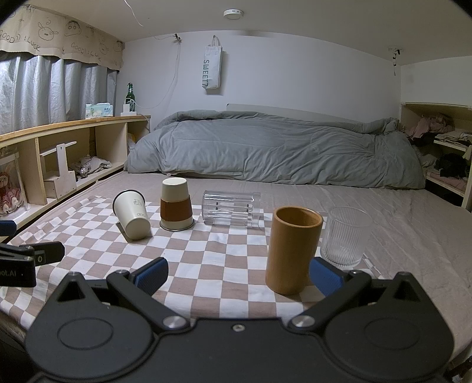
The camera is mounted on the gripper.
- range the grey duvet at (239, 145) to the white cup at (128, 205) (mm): 822
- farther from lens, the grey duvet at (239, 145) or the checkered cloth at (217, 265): grey duvet
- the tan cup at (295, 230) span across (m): 0.064
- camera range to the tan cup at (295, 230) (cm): 26.7
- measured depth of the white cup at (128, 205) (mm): 428
